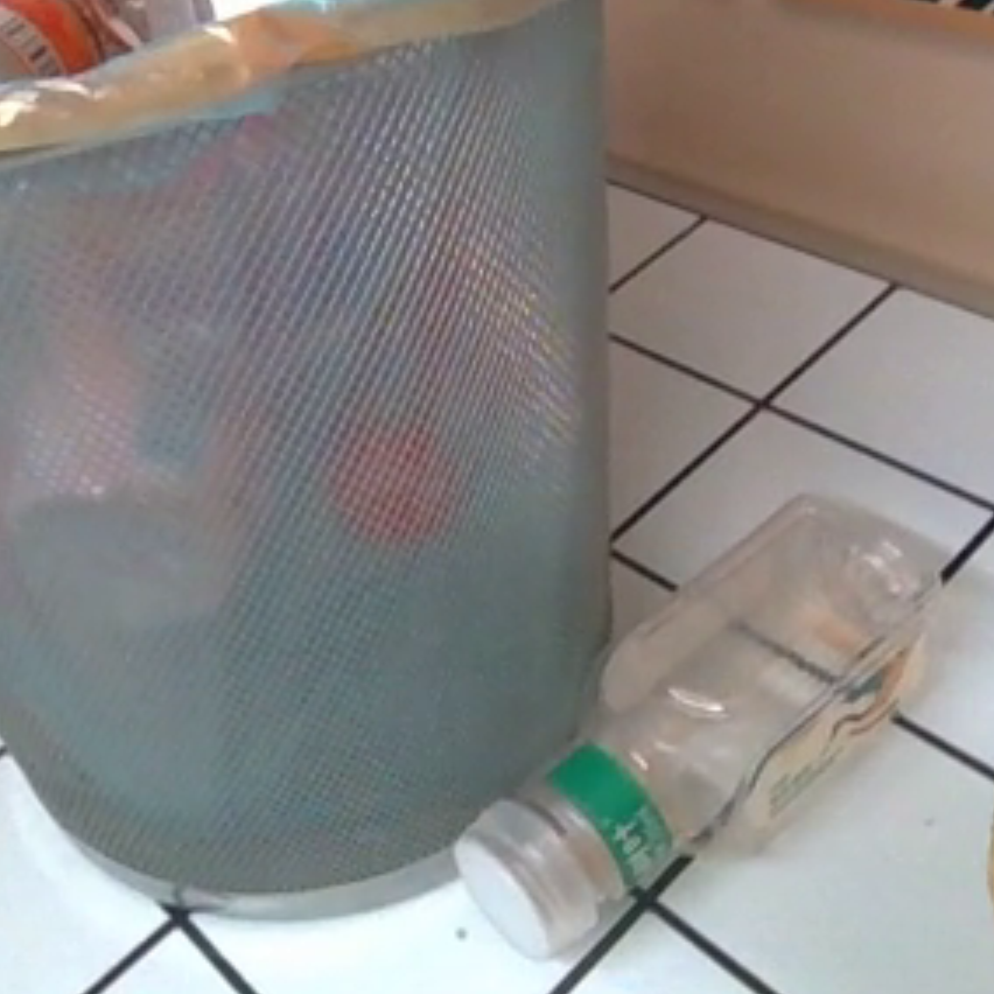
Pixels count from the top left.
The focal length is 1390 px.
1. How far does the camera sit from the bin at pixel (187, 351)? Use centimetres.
~27.8 cm.
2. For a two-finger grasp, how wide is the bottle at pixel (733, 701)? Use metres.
~0.068 m.
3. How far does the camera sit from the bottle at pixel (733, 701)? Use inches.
~15.8 in.
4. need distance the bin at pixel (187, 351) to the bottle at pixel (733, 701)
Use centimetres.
~22.1 cm.
